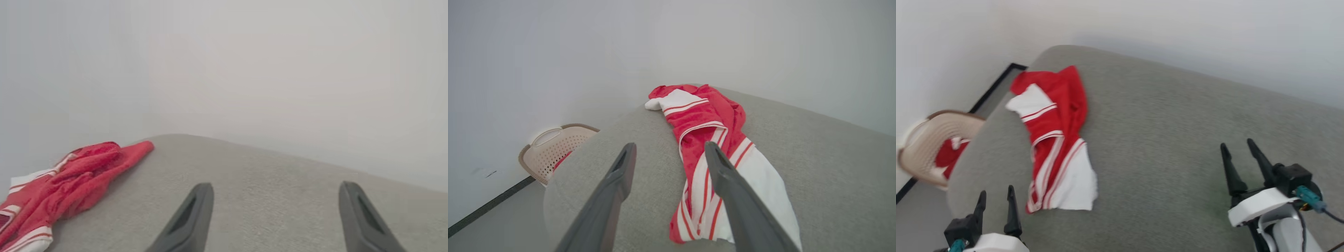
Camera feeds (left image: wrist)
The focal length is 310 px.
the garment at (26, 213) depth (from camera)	0.369 m
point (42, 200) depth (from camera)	0.378 m
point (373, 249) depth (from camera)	0.071 m
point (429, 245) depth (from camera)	0.260 m
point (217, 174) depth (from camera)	0.436 m
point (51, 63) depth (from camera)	0.894 m
